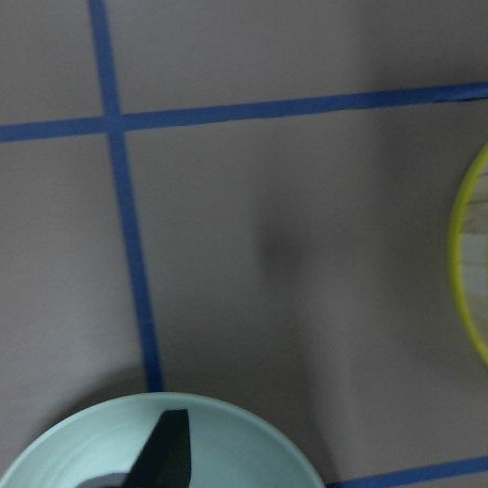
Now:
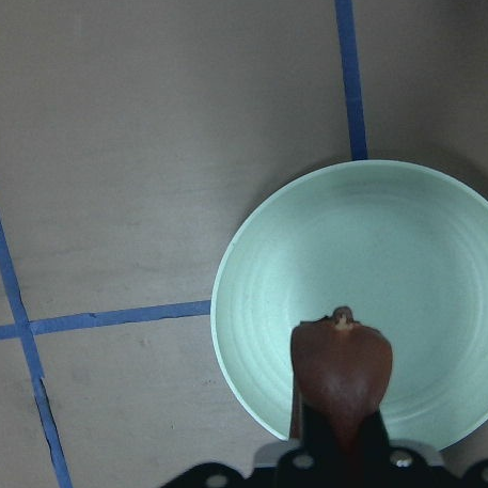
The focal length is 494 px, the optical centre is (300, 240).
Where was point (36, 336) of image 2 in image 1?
out of view
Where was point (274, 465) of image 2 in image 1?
on the gripper
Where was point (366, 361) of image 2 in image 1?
moved
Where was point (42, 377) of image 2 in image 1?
out of view
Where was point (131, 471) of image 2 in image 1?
out of view
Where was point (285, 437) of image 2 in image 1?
out of view
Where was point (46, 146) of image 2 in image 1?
out of view
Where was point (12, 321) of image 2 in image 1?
out of view
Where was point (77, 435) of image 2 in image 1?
out of view
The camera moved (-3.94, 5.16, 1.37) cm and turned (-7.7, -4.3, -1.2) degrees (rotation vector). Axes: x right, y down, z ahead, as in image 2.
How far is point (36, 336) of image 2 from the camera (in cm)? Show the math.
Match in image 1: out of view, so can't triangulate
Depth by eye ≈ 33.7 cm
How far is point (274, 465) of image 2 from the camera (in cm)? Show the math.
Match in image 1: it moves with the camera, so can't triangulate
Depth by eye ≈ 11.5 cm
